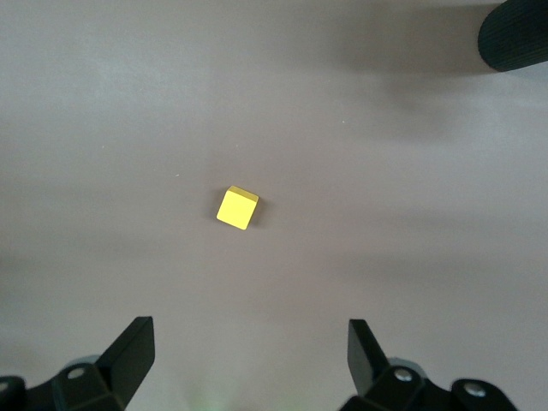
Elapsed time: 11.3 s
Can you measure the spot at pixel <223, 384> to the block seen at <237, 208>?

roughly 38 cm

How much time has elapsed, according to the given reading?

The elapsed time is 11.3 seconds.

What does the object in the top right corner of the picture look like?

It is a dark, rounded object that looks like the end of a cylinder.

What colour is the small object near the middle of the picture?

The small object near the middle is yellow.

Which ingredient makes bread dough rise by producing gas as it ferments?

Yeast makes bread dough rise.

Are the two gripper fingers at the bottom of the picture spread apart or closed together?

The two gripper fingers are spread apart.

